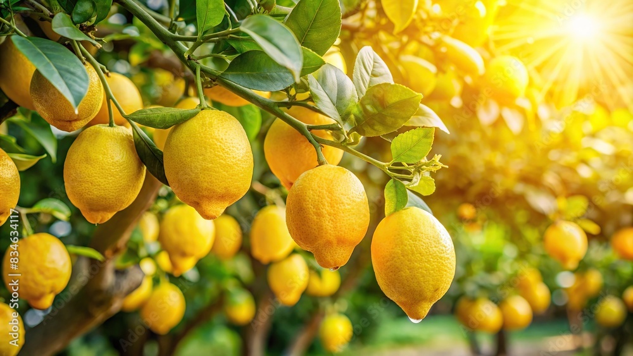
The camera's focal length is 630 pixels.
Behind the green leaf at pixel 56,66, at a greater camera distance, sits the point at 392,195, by 7 centimeters.
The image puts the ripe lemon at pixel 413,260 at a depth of 52 centimeters.
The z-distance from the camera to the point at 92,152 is 54 centimeters.
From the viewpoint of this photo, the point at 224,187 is 51 centimeters away.
